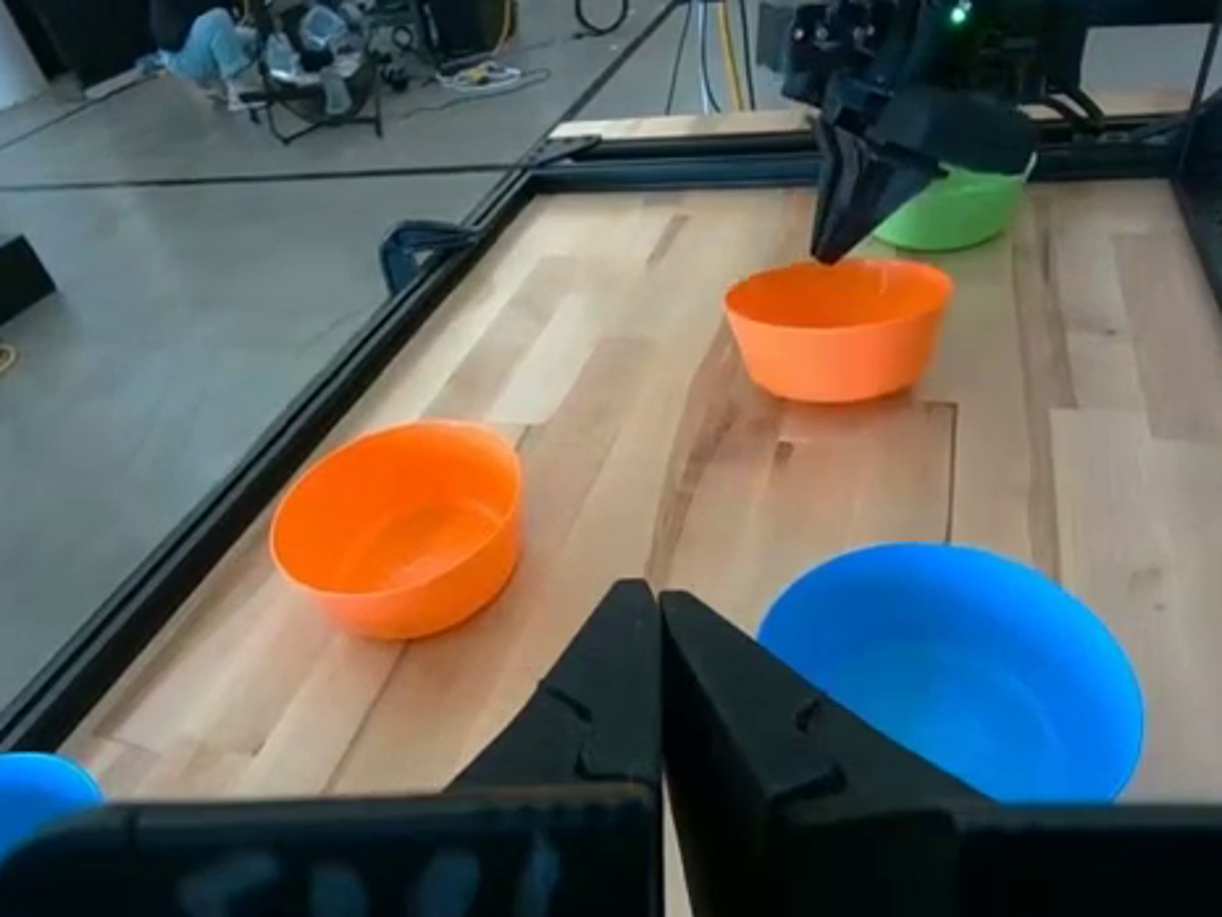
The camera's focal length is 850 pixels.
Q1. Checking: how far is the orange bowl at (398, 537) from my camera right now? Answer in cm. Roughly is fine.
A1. It's 44 centimetres away.

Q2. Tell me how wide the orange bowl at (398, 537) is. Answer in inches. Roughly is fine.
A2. Probably around 5 inches.

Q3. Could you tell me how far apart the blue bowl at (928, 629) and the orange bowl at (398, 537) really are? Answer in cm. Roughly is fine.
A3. ~26 centimetres

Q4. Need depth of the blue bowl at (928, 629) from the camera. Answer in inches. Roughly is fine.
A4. It's about 13 inches away.

